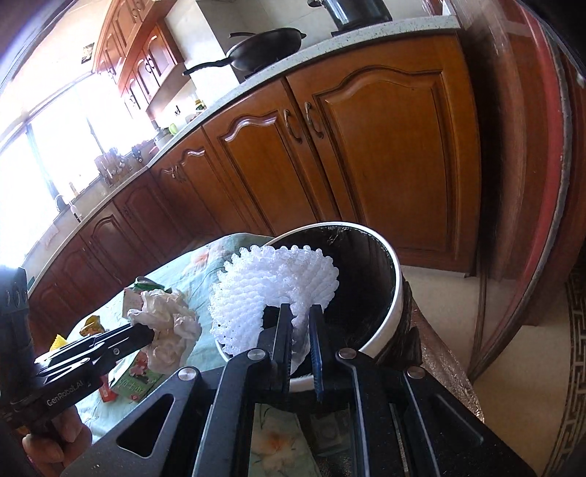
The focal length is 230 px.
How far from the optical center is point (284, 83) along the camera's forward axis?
48.4cm

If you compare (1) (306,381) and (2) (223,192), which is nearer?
(1) (306,381)

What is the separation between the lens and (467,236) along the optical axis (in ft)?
1.68

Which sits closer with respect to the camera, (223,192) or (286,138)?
(286,138)

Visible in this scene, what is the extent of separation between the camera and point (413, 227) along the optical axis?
24.11 inches

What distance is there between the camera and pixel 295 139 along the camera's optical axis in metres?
0.61

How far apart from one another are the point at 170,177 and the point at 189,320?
1390mm

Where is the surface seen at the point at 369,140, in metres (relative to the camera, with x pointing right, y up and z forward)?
(0.182, 0.281, 0.503)

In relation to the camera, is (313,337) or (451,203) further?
(451,203)

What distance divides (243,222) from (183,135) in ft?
1.76

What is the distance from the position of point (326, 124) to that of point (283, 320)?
57.7 centimetres

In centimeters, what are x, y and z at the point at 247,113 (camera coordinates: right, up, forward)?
(-16.4, 44.6, 61.8)

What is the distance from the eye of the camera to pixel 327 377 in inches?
2.74

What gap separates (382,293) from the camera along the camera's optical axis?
0.892 ft

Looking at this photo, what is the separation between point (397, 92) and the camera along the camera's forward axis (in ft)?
1.22

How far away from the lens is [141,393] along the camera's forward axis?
0.20 m

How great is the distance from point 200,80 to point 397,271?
1.38 meters
